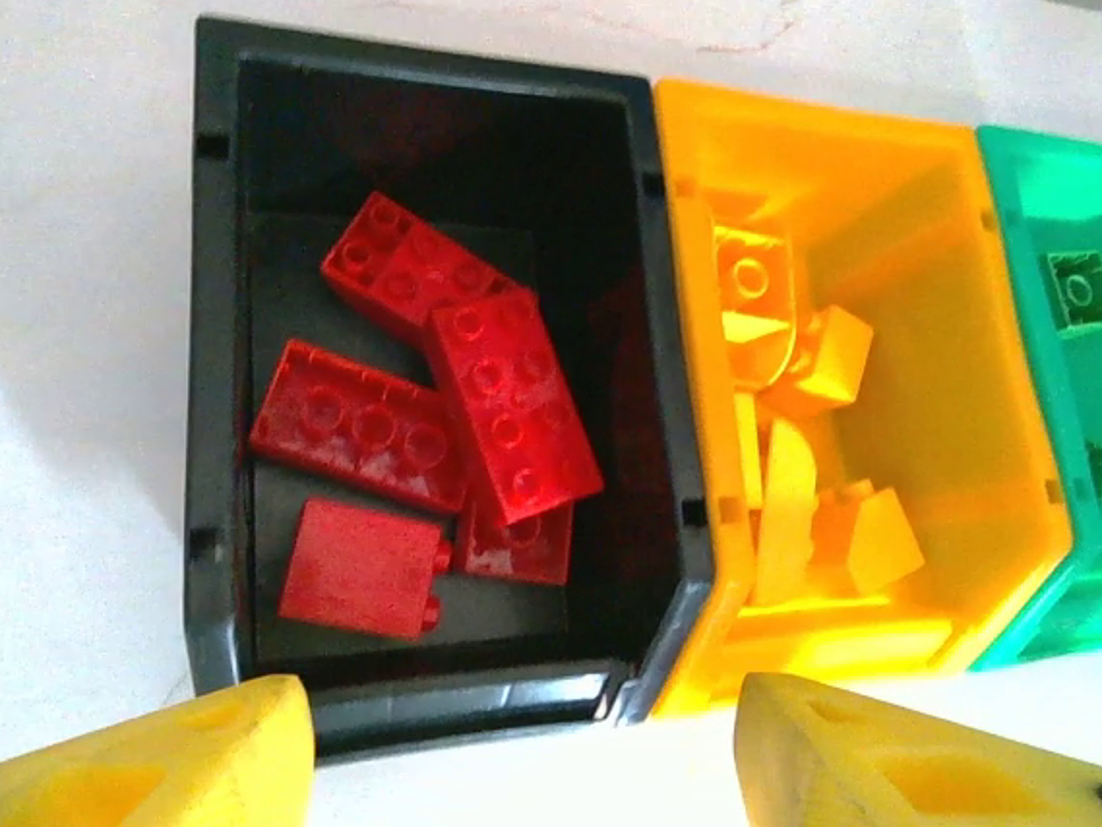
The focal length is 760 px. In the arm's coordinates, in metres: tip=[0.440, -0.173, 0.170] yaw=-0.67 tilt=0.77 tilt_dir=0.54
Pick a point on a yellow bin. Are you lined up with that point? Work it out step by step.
Yellow bin: pixel (946, 219)
Where the gripper would land if lowered vertically: (382, 675)
Error right in the image ~ 0.175 m
Error up in the image ~ 0.141 m
Image right, in the arm's axes = (cos(yaw), sin(yaw)) = (cos(-0.67), sin(-0.67)) = (0.784, -0.621)
Image up, in the arm's axes = (-sin(yaw), cos(yaw)) = (0.621, 0.784)
Move = error right * image right + error up * image up = 0.175 * (0.784, -0.621) + 0.141 * (0.621, 0.784) = (0.225, 0.002) m
Goal = tip + move = (0.440, -0.173) + (0.225, 0.002) = (0.665, -0.171) m
Length of the move = sqrt(0.225**2 + 0.002**2) = 0.225 m
Lined up (within 0.02 m)? 0.225 >= 0.02, so no
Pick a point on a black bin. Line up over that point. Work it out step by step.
Black bin: pixel (215, 355)
Where the gripper would land if lowered vertically: (382, 675)
Error right in the image ~ -0.044 m
Error up in the image ~ 0.067 m
Image right, in the arm's axes = (cos(yaw), sin(yaw)) = (cos(-0.67), sin(-0.67)) = (0.784, -0.621)
Image up, in the arm's axes = (-sin(yaw), cos(yaw)) = (0.621, 0.784)
Move = error right * image right + error up * image up = -0.044 * (0.784, -0.621) + 0.067 * (0.621, 0.784) = (0.007, 0.080) m
Goal = tip + move = (0.440, -0.173) + (0.007, 0.080) = (0.447, -0.093) m
Length of the move = sqrt(0.007**2 + 0.080**2) = 0.080 m
Lined up before moving (within 0.02 m)? 0.080 >= 0.02, so no
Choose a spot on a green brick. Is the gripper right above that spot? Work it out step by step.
Green brick: pixel (1081, 287)
Where the gripper would land if lowered vertically: (382, 675)
Error right in the image ~ 0.274 m
Error up in the image ~ 0.143 m
Image right, in the arm's axes = (cos(yaw), sin(yaw)) = (cos(-0.67), sin(-0.67)) = (0.784, -0.621)
Image up, in the arm's axes = (-sin(yaw), cos(yaw)) = (0.621, 0.784)
Move = error right * image right + error up * image up = 0.274 * (0.784, -0.621) + 0.143 * (0.621, 0.784) = (0.304, -0.058) m
Goal = tip + move = (0.440, -0.173) + (0.304, -0.058) = (0.744, -0.231) m
Length of the move = sqrt(0.304**2 + (-0.058)**2) = 0.309 m
Lined up (within 0.02 m)? 0.309 >= 0.02, so no
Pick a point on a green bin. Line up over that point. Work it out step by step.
Green bin: pixel (1095, 384)
Where the gripper would land if lowered vertically: (382, 675)
Error right in the image ~ 0.297 m
Error up in the image ~ 0.109 m
Image right, in the arm's axes = (cos(yaw), sin(yaw)) = (cos(-0.67), sin(-0.67)) = (0.784, -0.621)
Image up, in the arm's axes = (-sin(yaw), cos(yaw)) = (0.621, 0.784)
Move = error right * image right + error up * image up = 0.297 * (0.784, -0.621) + 0.109 * (0.621, 0.784) = (0.301, -0.099) m
Goal = tip + move = (0.440, -0.173) + (0.301, -0.099) = (0.741, -0.272) m
Length of the move = sqrt(0.301**2 + (-0.099)**2) = 0.317 m
Lined up before moving (within 0.02 m)? 0.317 >= 0.02, so no
